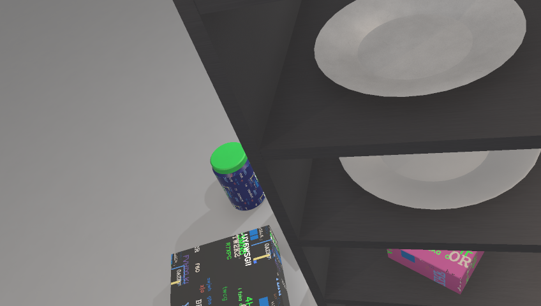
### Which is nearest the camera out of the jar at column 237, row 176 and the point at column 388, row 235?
point at column 388, row 235

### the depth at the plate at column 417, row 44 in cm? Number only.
38.4

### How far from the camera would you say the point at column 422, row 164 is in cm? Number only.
46.5

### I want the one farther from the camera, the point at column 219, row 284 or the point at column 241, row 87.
point at column 219, row 284

